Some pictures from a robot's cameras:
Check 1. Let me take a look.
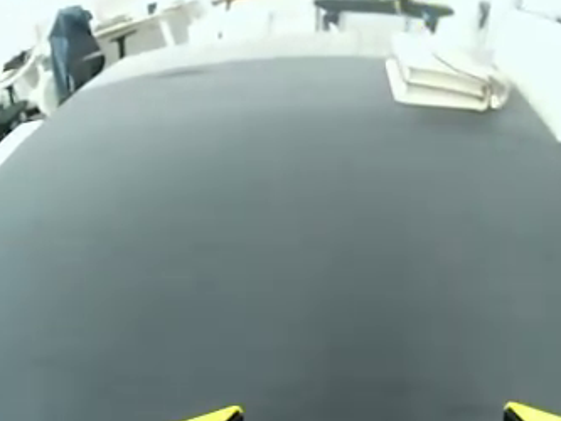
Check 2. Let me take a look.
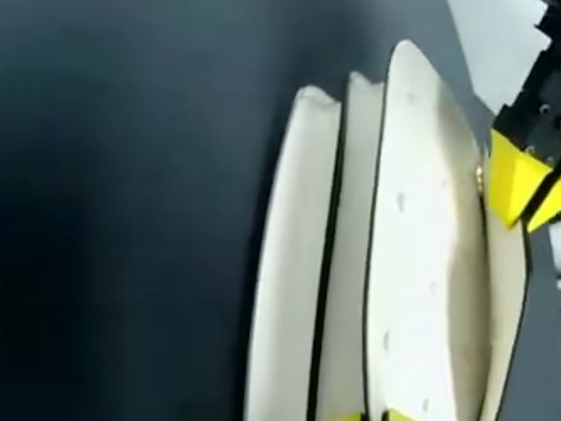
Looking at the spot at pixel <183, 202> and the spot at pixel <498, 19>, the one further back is the spot at pixel <498, 19>.
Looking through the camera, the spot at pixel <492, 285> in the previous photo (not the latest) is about 22.5 centimetres away.
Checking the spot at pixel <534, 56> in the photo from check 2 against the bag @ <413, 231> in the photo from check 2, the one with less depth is the bag @ <413, 231> in the photo from check 2.
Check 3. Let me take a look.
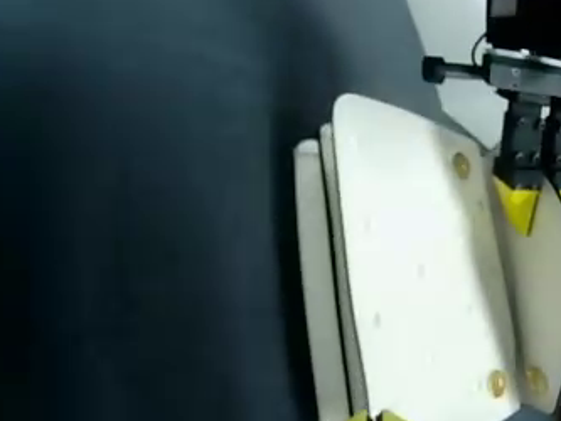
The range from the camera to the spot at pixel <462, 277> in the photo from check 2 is 14.3 centimetres.
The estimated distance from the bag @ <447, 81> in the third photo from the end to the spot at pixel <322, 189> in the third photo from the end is 27.5 centimetres.
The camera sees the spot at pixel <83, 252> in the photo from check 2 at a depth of 11.3 centimetres.
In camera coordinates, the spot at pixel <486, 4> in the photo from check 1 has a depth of 197.0 centimetres.
